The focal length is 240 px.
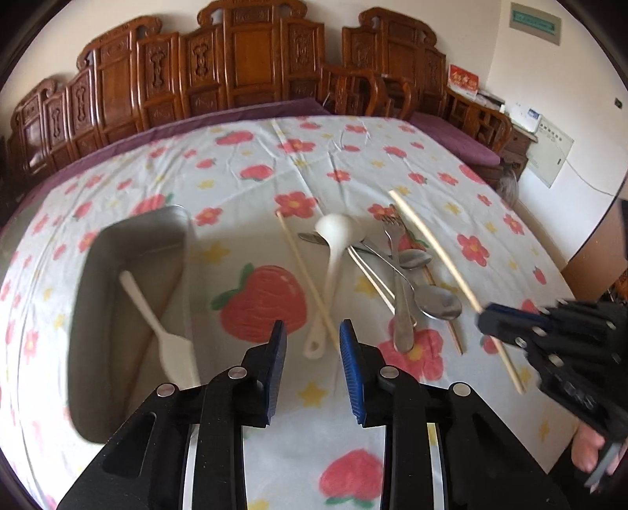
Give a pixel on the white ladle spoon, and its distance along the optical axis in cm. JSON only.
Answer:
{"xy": [334, 251], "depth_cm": 22.9}

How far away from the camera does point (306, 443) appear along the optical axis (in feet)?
0.455

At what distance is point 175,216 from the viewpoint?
0.207 m

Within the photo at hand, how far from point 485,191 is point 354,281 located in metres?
0.381

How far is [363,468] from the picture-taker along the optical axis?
0.127 metres

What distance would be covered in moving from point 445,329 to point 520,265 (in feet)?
0.664

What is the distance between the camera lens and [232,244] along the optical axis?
24.7 cm

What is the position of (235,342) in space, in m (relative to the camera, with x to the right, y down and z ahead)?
(-0.064, 0.061, 0.183)

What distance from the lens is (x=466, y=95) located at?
3.415 ft

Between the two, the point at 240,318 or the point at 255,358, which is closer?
the point at 255,358

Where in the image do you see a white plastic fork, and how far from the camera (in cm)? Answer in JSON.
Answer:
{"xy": [157, 326], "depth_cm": 17.2}

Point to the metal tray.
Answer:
(90, 275)

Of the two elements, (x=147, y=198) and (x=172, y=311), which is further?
(x=147, y=198)

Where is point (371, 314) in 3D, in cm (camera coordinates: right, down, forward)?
(5.2, 4.2, 20.7)

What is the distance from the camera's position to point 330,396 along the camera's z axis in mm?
162

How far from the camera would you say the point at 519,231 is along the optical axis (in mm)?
314

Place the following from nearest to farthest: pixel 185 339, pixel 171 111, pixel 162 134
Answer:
pixel 185 339, pixel 162 134, pixel 171 111

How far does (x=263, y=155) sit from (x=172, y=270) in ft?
0.824

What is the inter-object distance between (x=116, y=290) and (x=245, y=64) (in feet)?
3.699

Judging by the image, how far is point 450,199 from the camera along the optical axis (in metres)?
0.336
